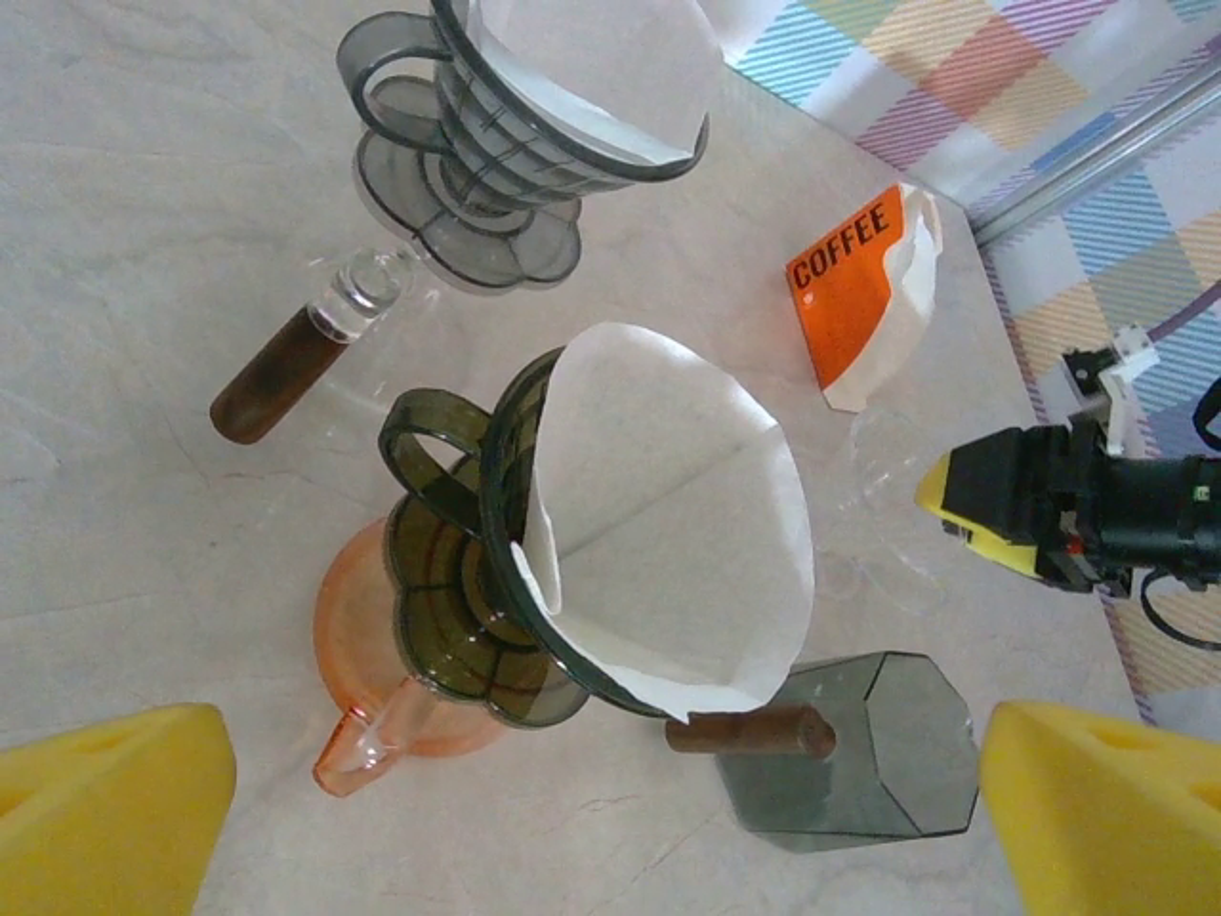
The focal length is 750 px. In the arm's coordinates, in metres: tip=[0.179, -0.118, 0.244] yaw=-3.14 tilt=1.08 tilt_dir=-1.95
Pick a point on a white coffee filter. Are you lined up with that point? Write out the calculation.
White coffee filter: at (668, 514)
Where the gripper would land if lowered straight down: (224, 826)
Error right in the picture: about 0.085 m
Error up in the picture: about 0.087 m
Picture right, in the arm's axes = (cos(yaw), sin(yaw)) = (cos(-3.14), sin(-3.14)) = (-1.000, -0.002)
Picture up, in the arm's axes = (-sin(yaw), cos(yaw)) = (0.002, -1.000)
Move = error right * picture right + error up * picture up = 0.085 * (-1.000, -0.002) + 0.087 * (0.002, -1.000) = (-0.085, -0.087) m
New position = tip + move = (0.179, -0.118) + (-0.085, -0.087) = (0.094, -0.205) m
Length of the move = sqrt((-0.085)^2 + (-0.087)^2) = 0.122 m
Lined up (within 0.02 m)? 0.122 >= 0.02, so no
